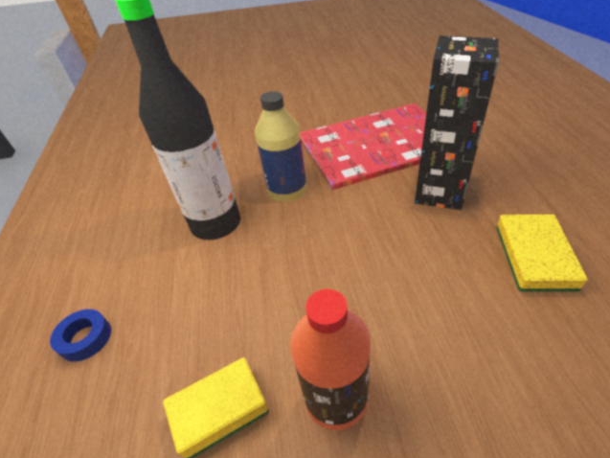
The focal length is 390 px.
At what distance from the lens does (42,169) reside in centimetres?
74.9

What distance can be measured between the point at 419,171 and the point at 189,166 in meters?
0.305

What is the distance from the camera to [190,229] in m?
0.584

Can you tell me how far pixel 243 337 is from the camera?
1.506 feet

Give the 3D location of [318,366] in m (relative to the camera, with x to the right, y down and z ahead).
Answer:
(0.010, 0.103, 0.294)

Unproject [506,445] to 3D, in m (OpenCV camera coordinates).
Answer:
(0.186, 0.200, 0.348)

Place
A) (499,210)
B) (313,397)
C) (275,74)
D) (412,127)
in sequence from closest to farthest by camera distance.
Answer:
(313,397), (499,210), (412,127), (275,74)

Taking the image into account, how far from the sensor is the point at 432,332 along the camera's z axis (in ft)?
1.429

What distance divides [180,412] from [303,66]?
2.710 feet

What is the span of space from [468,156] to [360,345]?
0.323 meters

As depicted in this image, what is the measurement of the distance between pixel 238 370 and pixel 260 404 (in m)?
0.043

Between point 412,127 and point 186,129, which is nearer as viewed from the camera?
point 186,129

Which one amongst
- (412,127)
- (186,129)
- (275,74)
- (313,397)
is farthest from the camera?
(275,74)

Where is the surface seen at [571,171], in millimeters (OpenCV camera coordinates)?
(428, -92, 603)

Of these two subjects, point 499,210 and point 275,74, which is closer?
point 499,210

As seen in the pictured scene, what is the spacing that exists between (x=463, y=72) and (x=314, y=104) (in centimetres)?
43.4

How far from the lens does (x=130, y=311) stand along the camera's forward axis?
503 millimetres

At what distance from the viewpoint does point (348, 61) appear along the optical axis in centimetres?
96.6

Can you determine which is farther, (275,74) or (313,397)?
(275,74)

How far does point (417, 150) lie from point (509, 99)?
284mm

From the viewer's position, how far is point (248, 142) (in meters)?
0.750

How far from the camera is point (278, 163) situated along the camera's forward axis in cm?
56.8

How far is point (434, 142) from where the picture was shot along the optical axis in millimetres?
505
